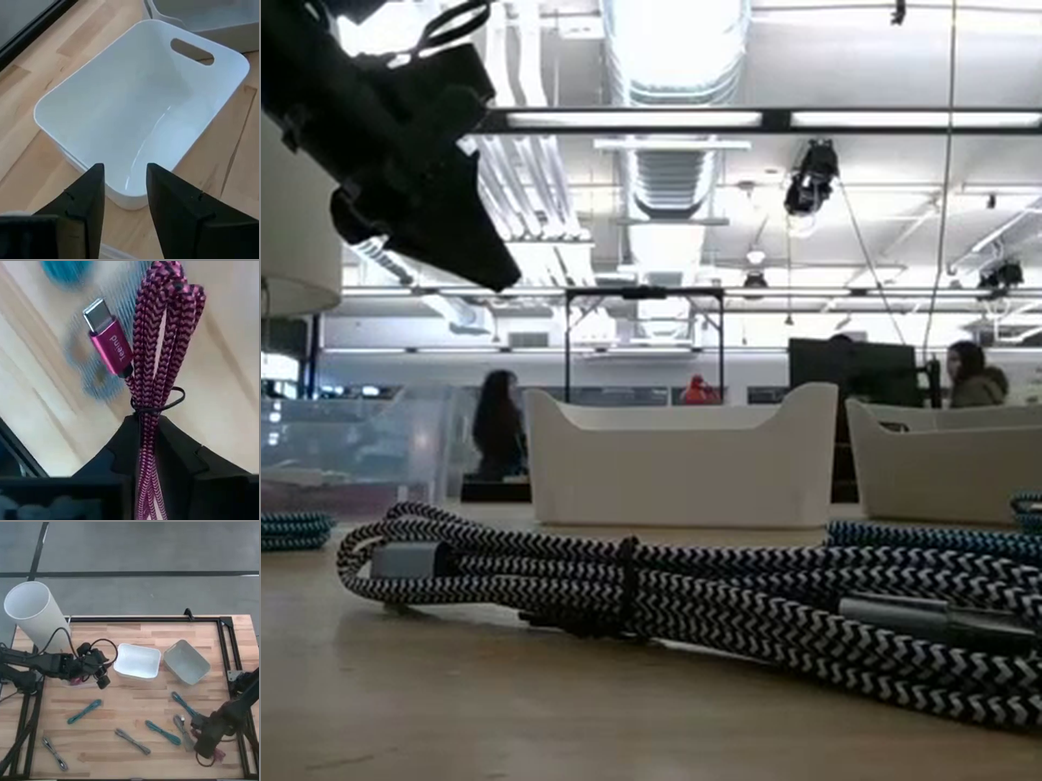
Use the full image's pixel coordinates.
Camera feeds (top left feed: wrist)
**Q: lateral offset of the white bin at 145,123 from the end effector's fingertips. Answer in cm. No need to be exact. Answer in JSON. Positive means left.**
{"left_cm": -4}

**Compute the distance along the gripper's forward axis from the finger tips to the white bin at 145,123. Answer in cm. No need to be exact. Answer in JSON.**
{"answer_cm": 19}

